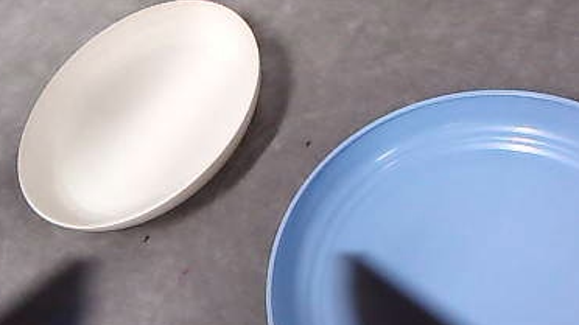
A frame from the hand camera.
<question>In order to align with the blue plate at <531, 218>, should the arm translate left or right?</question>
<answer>right</answer>
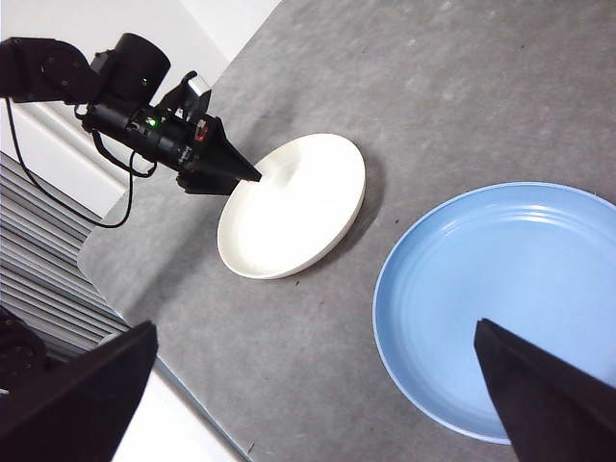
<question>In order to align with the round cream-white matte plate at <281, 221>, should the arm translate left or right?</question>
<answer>left</answer>
